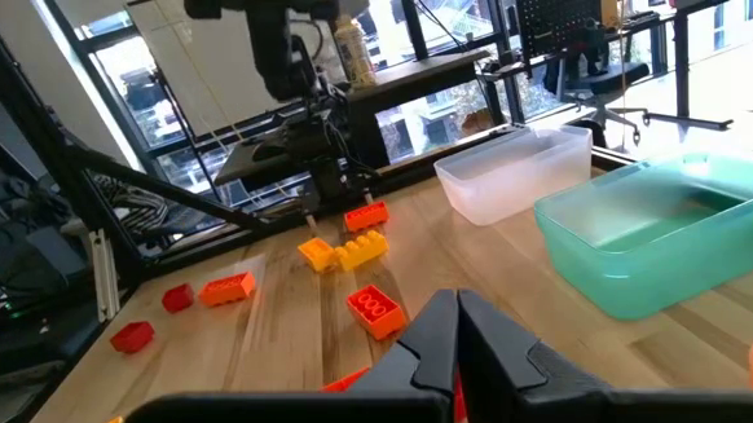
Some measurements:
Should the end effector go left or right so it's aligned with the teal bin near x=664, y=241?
From the hand's current position, the teal bin is to the right.
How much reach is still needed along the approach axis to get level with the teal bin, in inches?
For the fingertips to be even with the teal bin, the arm must advance 6.6 inches.
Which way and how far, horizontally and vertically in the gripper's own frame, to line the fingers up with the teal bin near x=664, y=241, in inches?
In the gripper's frame, pointing the fingers straight at the teal bin near x=664, y=241 calls for a shift of 6.1 inches right and 1.9 inches down.
